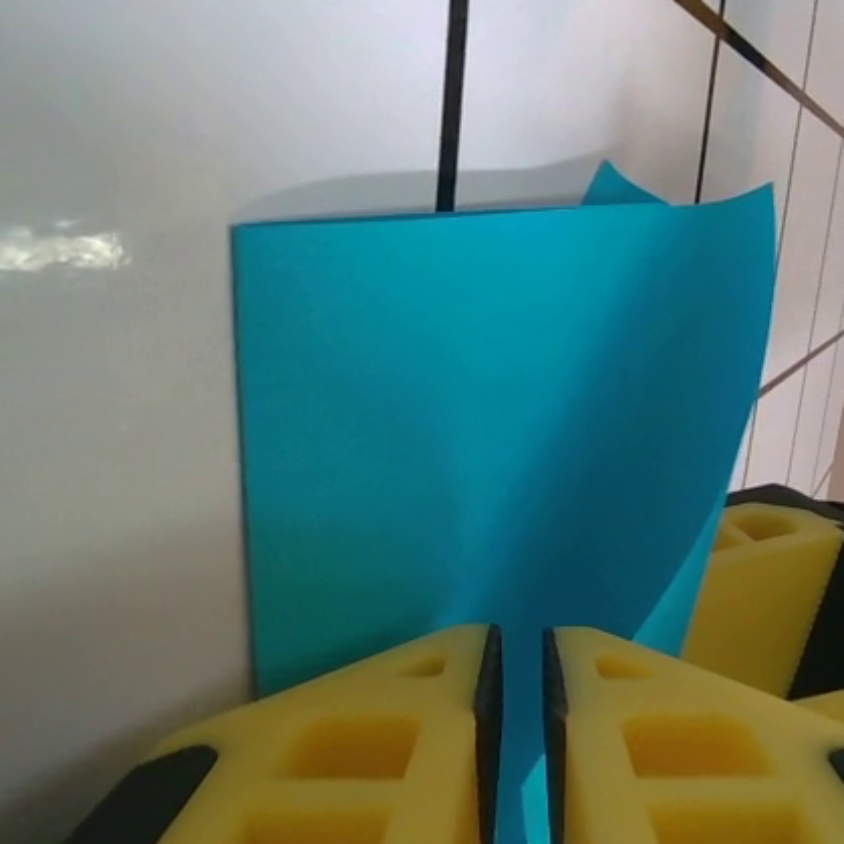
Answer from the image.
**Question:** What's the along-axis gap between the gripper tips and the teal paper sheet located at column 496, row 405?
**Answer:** About 0.020 meters.

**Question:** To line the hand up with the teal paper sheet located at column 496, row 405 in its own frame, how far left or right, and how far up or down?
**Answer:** Left 0.003 meters and up 0.023 meters.

